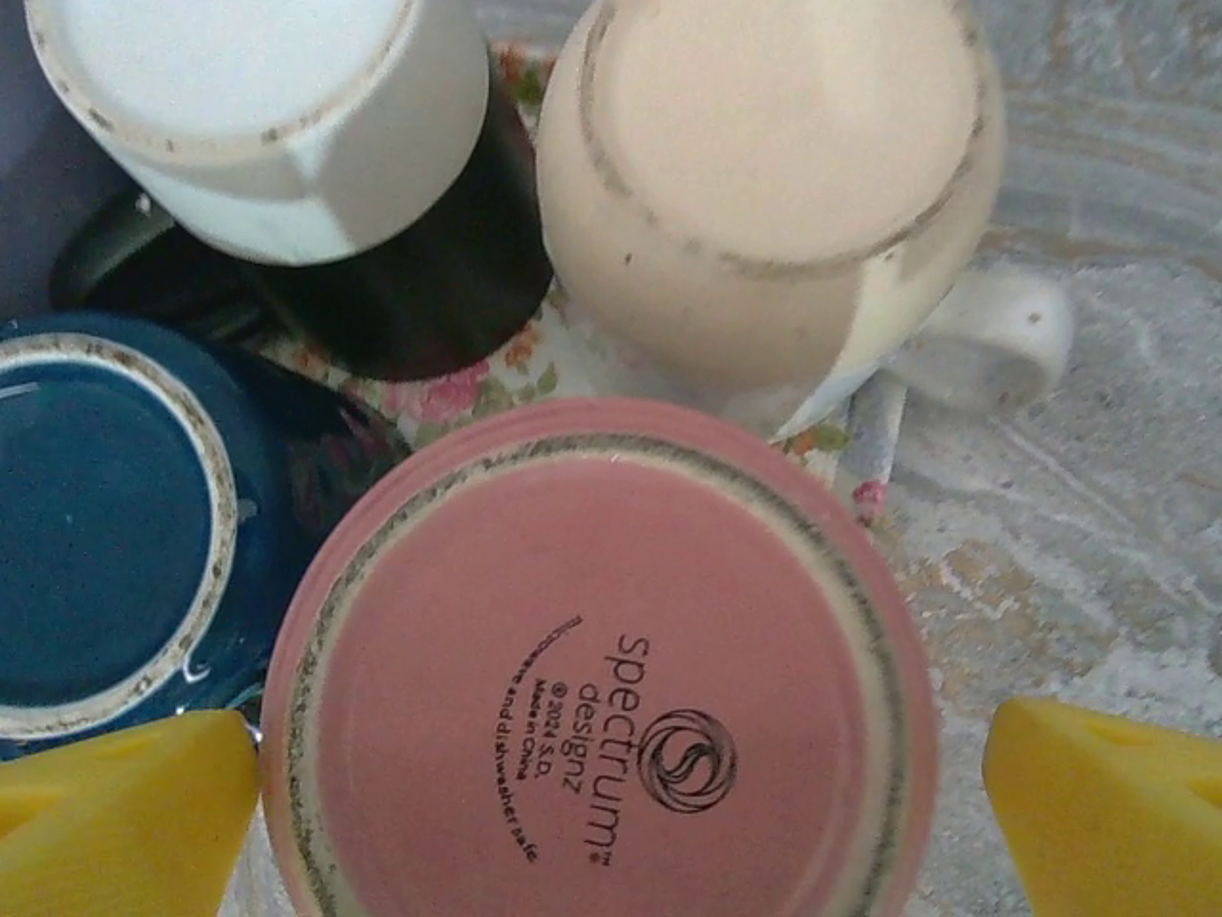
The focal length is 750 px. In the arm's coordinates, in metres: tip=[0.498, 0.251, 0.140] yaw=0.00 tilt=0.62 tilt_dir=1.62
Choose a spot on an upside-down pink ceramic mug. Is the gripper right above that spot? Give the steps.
Upside-down pink ceramic mug: at (602, 688)
Where the gripper would land: (621, 741)
Gap right in the image ≈ -0.002 m
Gap up in the image ≈ 0.007 m
Image right, in the arm's axes = (cos(yaw), sin(yaw)) = (cos(0.00), sin(0.00)) = (1.000, 0.000)
Image up, in the arm's axes = (-sin(yaw), cos(yaw)) = (0.000, 1.000)
Move = gap right * image right + gap up * image up = -0.002 * (1.000, 0.000) + 0.007 * (0.000, 1.000) = (-0.002, 0.007) m
Goal = tip + move = (0.498, 0.251) + (-0.002, 0.007) = (0.496, 0.258) m
Length of the move = sqrt((-0.002)^2 + 0.007^2) = 0.007 m
Lined up (within 0.02 m)? 0.007 < 0.02, so yes
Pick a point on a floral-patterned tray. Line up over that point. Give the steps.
Floral-patterned tray: at (459, 392)
Where the gripper would land: (621, 741)
Gap right in the image ≈ -0.049 m
Gap up in the image ≈ 0.077 m
Image right, in the arm's axes = (cos(yaw), sin(yaw)) = (cos(0.00), sin(0.00)) = (1.000, 0.000)
Image up, in the arm's axes = (-sin(yaw), cos(yaw)) = (0.000, 1.000)
Move = gap right * image right + gap up * image up = -0.049 * (1.000, 0.000) + 0.077 * (0.000, 1.000) = (-0.049, 0.077) m
Goal = tip + move = (0.498, 0.251) + (-0.049, 0.077) = (0.449, 0.328) m
Length of the move = sqrt((-0.049)^2 + 0.077^2) = 0.091 m
Lined up before the move (within 0.02 m)? 0.091 >= 0.02, so no
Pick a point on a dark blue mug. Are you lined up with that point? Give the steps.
Dark blue mug: at (105, 535)
Where the gripper would land: (621, 741)
Gap right in the image ≈ -0.091 m
Gap up in the image ≈ 0.030 m
Image right, in the arm's axes = (cos(yaw), sin(yaw)) = (cos(0.00), sin(0.00)) = (1.000, 0.000)
Image up, in the arm's axes = (-sin(yaw), cos(yaw)) = (0.000, 1.000)
Move = gap right * image right + gap up * image up = -0.091 * (1.000, 0.000) + 0.030 * (0.000, 1.000) = (-0.091, 0.030) m
Goal = tip + move = (0.498, 0.251) + (-0.091, 0.030) = (0.407, 0.281) m
Length of the move = sqrt((-0.091)^2 + 0.030^2) = 0.096 m
Lined up (within 0.02 m)? 0.096 >= 0.02, so no
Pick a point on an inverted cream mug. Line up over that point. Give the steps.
Inverted cream mug: at (764, 172)
Where the gripper would land: (621, 741)
Gap right in the image ≈ 0.025 m
Gap up in the image ≈ 0.084 m
Image right, in the arm's axes = (cos(yaw), sin(yaw)) = (cos(0.00), sin(0.00)) = (1.000, 0.000)
Image up, in the arm's axes = (-sin(yaw), cos(yaw)) = (0.000, 1.000)
Move = gap right * image right + gap up * image up = 0.025 * (1.000, 0.000) + 0.084 * (0.000, 1.000) = (0.025, 0.084) m
Goal = tip + move = (0.498, 0.251) + (0.025, 0.084) = (0.523, 0.335) m
Length of the move = sqrt(0.025^2 + 0.084^2) = 0.088 m
Lined up before the move (within 0.02 m)? 0.088 >= 0.02, so no
